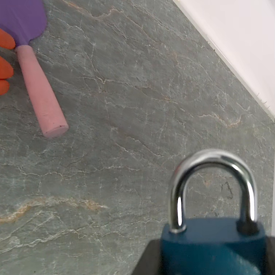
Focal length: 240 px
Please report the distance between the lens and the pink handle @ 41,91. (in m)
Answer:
Roughly 0.312 meters
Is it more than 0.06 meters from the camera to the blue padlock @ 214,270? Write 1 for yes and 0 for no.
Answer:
1
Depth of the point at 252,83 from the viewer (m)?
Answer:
Roughly 0.671 meters
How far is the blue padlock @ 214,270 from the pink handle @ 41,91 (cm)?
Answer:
Roughly 27.9 centimeters
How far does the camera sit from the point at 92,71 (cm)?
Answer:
Roughly 38.2 centimeters
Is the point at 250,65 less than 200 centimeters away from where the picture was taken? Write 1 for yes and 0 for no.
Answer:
1
